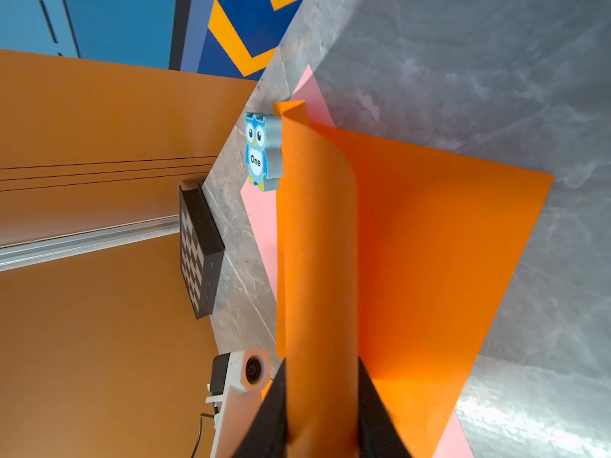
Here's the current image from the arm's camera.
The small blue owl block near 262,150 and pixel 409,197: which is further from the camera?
the small blue owl block near 262,150

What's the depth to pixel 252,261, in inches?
15.4 in

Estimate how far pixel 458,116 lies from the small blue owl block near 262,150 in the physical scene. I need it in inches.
7.1 in

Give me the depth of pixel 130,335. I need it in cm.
71.4 cm

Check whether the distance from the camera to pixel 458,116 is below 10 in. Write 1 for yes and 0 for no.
1

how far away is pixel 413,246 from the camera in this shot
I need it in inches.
6.1 in

